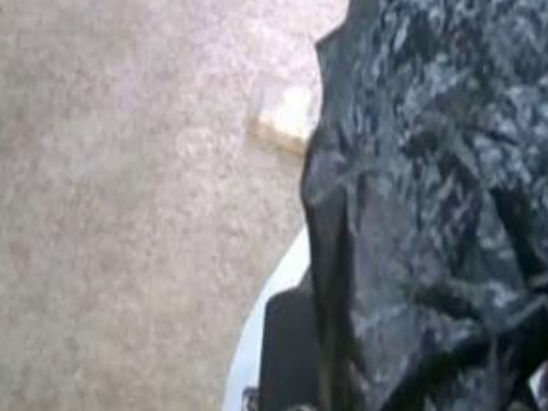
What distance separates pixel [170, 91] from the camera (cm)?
69.2 centimetres
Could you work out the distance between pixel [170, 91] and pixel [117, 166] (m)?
0.102 metres
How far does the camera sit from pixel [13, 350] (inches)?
19.7 inches
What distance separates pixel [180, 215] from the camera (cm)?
60.4 centimetres
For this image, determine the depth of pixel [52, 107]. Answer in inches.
25.5 inches
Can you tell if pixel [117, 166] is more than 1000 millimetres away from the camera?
nope
